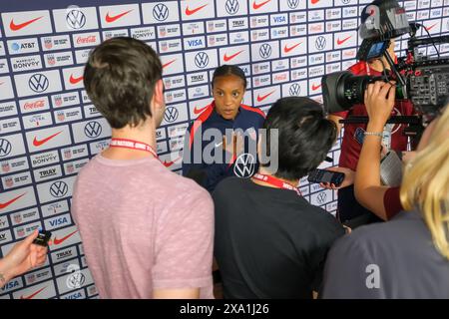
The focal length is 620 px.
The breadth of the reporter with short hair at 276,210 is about 0.40 metres.
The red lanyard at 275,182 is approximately 0.02 metres in width.
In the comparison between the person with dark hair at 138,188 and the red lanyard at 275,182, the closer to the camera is the person with dark hair.
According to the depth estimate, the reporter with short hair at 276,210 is 1.81 metres from the camera.
